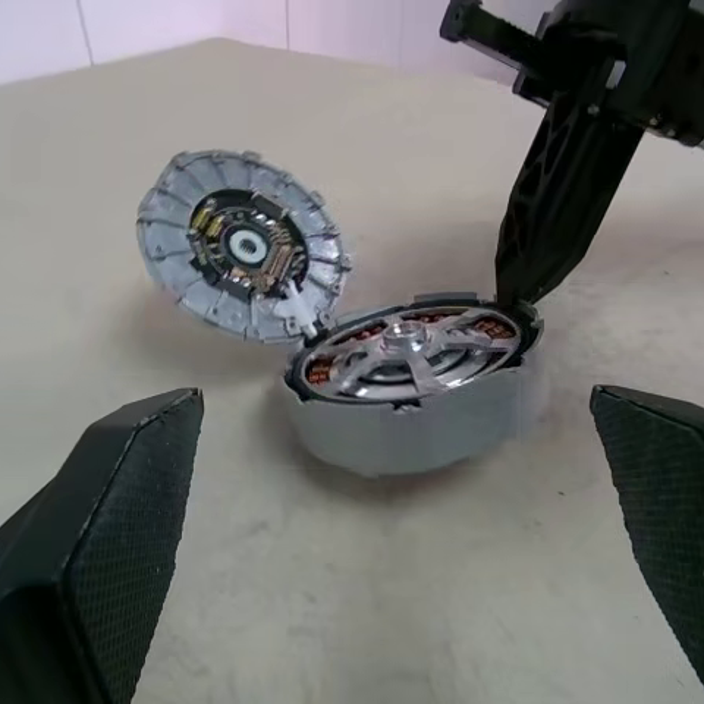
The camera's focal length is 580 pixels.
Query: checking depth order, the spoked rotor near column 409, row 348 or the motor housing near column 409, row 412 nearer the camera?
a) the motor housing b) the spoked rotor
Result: a
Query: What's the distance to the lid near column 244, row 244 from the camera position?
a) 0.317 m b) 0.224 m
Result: b
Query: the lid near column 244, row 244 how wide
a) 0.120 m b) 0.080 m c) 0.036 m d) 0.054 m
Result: b
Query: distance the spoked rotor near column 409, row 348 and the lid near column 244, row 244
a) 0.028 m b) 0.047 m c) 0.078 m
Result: c
